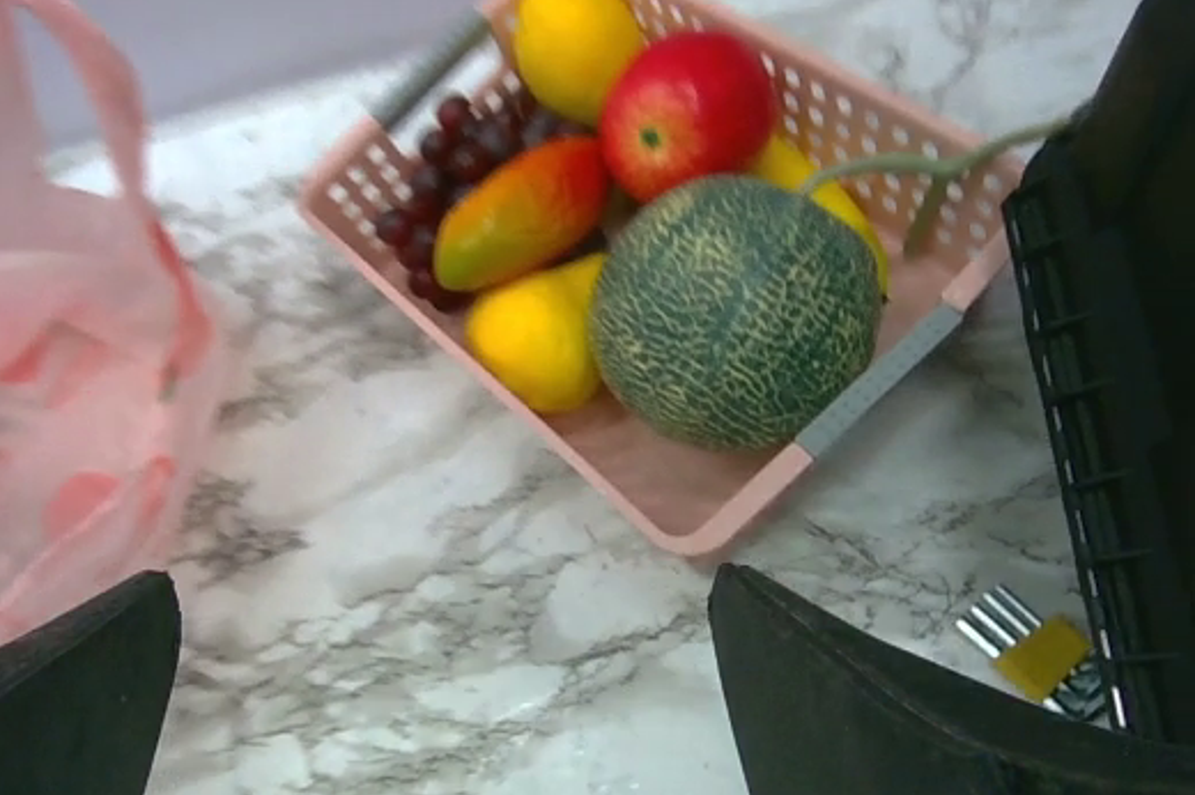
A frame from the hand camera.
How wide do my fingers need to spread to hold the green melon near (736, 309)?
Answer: 10.5 cm.
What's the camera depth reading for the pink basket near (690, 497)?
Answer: 43.4 cm.
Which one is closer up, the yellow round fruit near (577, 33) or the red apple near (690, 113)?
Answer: The red apple.
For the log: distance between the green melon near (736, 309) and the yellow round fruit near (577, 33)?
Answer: 20.8 cm.
